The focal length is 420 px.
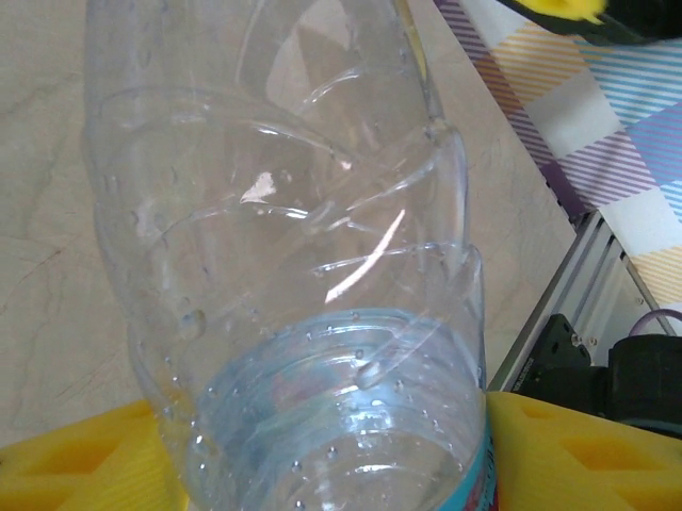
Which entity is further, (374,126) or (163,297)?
(374,126)

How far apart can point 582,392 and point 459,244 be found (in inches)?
6.34

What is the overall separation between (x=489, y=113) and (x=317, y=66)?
0.244 m

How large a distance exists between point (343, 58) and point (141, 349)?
0.294 metres

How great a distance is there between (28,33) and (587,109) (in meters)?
0.574

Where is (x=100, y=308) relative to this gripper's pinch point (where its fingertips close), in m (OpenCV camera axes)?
(-0.129, -0.007, 0.134)

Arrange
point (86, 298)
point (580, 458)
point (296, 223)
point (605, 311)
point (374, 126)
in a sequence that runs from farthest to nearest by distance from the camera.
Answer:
point (605, 311) → point (374, 126) → point (296, 223) → point (86, 298) → point (580, 458)

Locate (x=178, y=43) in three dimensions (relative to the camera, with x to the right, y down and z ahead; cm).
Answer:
(-10.9, -14.9, 28.8)

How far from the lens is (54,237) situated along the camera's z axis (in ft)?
0.736

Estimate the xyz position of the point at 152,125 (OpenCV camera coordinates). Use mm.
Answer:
(-116, -84, 264)

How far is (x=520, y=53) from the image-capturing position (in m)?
0.536

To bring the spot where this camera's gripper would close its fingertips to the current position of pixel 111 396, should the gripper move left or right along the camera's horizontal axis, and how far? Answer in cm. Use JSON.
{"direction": "left", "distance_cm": 11.9}

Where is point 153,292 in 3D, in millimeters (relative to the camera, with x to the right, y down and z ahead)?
(-104, 20, 239)

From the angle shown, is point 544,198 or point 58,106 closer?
point 58,106

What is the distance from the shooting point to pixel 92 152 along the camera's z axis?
24.4 centimetres

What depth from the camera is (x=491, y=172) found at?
463 mm

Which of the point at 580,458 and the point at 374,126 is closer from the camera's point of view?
the point at 580,458

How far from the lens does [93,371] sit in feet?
0.715

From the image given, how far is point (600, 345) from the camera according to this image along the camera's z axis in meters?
0.493

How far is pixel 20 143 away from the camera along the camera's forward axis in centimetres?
22.7

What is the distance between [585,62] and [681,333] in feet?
1.357

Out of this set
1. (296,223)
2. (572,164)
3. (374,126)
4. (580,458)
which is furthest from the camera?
(572,164)

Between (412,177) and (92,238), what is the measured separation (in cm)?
26.7

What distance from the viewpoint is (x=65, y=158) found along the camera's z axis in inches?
9.33

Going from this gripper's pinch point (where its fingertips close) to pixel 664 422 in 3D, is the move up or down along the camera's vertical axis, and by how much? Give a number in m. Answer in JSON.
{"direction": "down", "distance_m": 0.076}

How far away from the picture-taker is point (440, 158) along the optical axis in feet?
1.379

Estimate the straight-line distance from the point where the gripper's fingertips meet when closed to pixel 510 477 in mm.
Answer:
36
